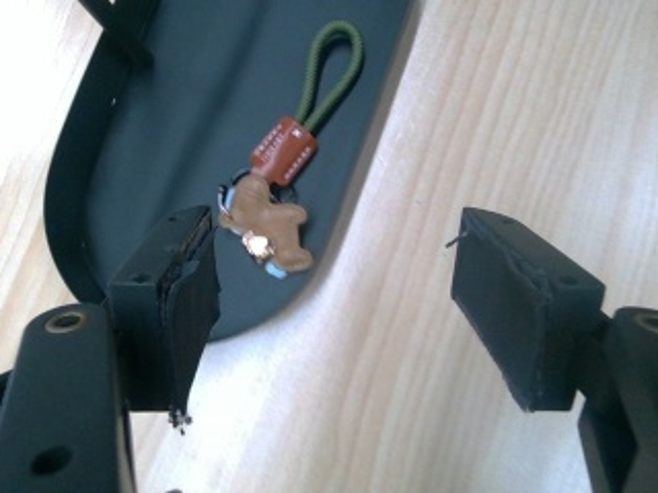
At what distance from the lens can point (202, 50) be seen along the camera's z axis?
0.854ft

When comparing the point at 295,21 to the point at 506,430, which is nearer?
the point at 506,430

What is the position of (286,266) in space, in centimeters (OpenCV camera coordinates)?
(-2.3, 1.0, 23.6)

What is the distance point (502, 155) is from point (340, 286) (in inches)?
4.42

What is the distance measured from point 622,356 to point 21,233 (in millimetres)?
298

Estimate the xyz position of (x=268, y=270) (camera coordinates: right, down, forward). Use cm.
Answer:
(-3.3, 1.3, 24.2)

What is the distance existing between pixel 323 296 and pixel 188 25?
18.0cm

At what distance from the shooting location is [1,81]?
10.61 inches

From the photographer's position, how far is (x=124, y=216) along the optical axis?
0.832 feet

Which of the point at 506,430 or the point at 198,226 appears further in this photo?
the point at 506,430

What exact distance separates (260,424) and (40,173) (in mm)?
198

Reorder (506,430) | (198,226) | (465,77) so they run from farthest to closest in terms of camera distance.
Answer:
1. (465,77)
2. (506,430)
3. (198,226)

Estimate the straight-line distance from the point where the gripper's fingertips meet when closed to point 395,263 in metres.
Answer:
0.139

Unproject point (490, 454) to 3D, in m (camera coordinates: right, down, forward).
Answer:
(0.081, 0.105, 0.228)

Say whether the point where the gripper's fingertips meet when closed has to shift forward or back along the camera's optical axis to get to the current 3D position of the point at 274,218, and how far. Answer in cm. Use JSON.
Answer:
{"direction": "forward", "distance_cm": 12.8}

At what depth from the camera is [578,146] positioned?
0.792 feet

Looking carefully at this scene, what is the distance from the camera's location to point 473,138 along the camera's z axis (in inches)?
9.67

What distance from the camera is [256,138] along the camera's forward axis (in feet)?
0.829

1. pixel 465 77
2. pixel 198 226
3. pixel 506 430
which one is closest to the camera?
pixel 198 226

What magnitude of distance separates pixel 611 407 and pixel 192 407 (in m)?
0.217

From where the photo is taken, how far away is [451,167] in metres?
0.245

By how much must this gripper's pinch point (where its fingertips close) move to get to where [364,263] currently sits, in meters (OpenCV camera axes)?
(0.019, 0.014, 0.135)

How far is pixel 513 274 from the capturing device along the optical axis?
8.8 cm

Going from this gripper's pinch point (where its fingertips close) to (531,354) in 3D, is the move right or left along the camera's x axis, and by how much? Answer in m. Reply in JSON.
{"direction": "right", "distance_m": 0.037}

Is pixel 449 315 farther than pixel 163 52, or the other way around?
pixel 163 52

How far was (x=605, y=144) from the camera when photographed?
0.240 meters

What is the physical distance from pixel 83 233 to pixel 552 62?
11.01 inches
